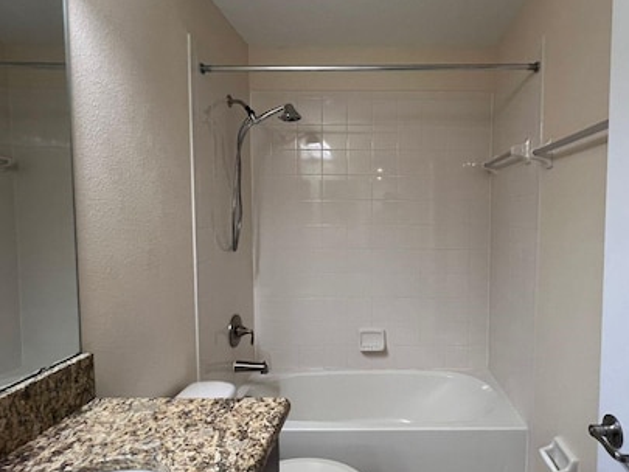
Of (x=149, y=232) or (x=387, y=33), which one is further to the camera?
(x=387, y=33)

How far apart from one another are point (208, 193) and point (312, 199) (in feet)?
2.54

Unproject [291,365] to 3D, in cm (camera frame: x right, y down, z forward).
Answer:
(-12, 81, 271)

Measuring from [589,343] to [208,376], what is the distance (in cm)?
154

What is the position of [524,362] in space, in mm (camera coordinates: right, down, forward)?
(987, 595, 1841)

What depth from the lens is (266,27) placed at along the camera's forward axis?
2328mm

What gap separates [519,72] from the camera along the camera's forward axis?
1947 millimetres

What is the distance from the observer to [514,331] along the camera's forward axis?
78.0 inches

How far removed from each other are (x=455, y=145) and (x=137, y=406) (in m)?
2.13

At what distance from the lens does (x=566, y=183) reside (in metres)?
1.41

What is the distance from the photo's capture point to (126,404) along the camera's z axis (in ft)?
3.73

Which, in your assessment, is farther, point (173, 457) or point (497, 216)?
point (497, 216)

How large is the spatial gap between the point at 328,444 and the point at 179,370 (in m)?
0.76

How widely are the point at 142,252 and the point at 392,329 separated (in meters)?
1.62

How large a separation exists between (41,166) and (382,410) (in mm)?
2158

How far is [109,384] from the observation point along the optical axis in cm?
129

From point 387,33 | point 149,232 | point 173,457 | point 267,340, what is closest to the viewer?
point 173,457

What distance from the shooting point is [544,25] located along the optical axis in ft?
5.31

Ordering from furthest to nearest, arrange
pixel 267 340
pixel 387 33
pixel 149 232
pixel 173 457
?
pixel 267 340, pixel 387 33, pixel 149 232, pixel 173 457

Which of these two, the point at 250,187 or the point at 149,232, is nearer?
the point at 149,232

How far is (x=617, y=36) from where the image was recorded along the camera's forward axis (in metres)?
0.76

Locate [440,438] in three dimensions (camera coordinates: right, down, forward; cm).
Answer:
(59, 94, 187)

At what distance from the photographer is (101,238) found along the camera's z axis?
127 centimetres
